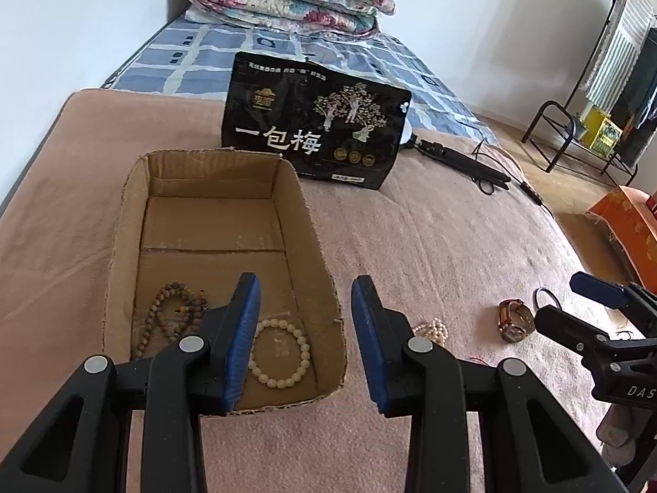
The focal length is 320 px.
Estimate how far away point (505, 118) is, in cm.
191.4
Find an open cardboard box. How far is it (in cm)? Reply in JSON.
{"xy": [130, 238], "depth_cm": 26.8}
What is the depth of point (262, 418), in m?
0.22
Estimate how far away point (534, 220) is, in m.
0.52
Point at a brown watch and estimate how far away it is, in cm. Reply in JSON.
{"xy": [515, 319], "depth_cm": 32.8}
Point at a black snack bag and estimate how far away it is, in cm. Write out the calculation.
Position in the image: (316, 133)
Edges: (226, 96), (400, 146)
Size in the image = √((400 − 226)² + (146 − 96)²) = 181 px
True size ≈ 23.6 cm
Depth = focal length × true size / size in the image = 320 × 23.6 / 181 = 41.7 cm
